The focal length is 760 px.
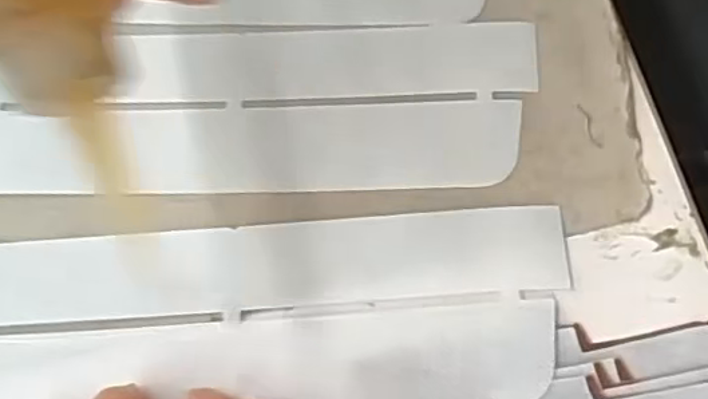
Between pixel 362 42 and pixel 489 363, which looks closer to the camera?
pixel 489 363

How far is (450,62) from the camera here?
0.958ft

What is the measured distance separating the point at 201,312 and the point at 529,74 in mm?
149

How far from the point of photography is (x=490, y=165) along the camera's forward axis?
0.895 feet

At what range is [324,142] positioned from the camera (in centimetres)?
28.6

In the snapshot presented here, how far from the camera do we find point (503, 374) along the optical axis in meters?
0.24

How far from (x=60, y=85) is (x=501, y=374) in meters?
0.15

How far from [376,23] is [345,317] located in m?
0.12

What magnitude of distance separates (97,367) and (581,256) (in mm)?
170

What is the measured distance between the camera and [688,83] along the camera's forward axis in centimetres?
122.4

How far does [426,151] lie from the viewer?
0.28 m

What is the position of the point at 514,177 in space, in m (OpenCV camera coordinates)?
(0.058, -0.008, 0.270)

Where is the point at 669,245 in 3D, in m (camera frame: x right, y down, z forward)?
(0.108, 0.016, 0.252)

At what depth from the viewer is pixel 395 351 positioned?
0.812ft

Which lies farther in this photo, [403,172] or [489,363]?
[403,172]

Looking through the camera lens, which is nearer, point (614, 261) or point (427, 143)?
point (614, 261)

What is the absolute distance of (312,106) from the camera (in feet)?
0.96

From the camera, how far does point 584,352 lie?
0.791ft

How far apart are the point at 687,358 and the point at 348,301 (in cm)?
11.3

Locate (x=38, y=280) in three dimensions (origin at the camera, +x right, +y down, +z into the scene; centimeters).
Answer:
(-11.0, 2.9, 27.2)

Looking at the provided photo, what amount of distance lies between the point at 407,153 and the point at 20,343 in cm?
15.0
